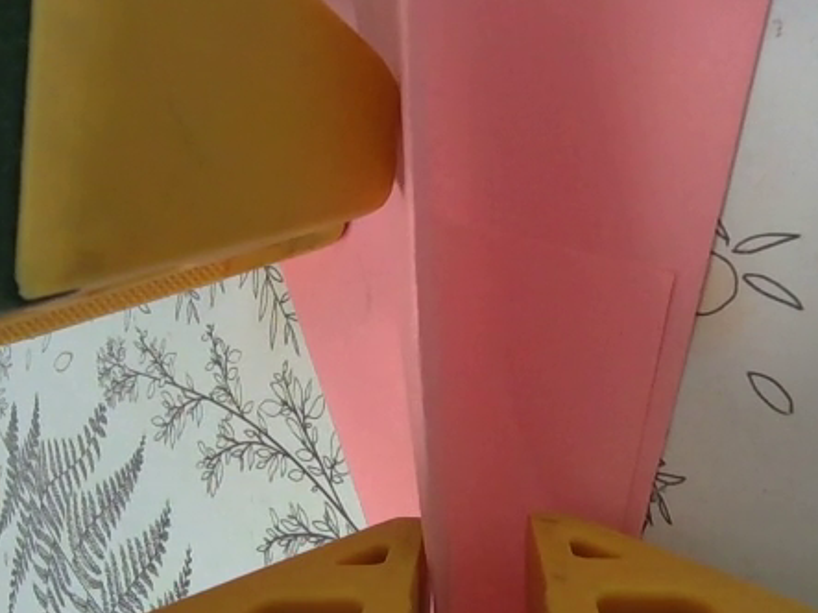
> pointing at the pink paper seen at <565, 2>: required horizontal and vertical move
11 millimetres right / 64 millimetres up
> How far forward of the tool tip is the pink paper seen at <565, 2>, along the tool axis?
Around 27 millimetres
